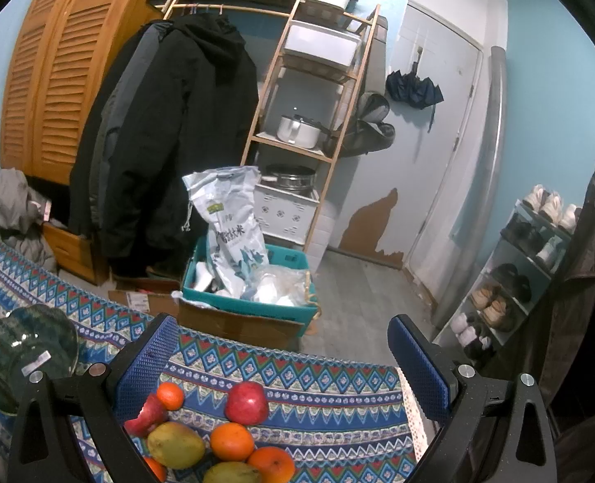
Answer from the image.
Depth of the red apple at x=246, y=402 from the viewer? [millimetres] Depth: 296 millimetres.
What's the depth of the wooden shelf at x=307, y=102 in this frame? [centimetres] That's 96.3 centimetres.
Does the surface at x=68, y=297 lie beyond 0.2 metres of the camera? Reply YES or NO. YES
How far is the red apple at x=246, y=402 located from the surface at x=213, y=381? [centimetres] That's roughly 10.0 centimetres.
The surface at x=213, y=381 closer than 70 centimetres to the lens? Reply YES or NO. YES
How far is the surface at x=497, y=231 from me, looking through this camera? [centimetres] Close to 110.7 centimetres.
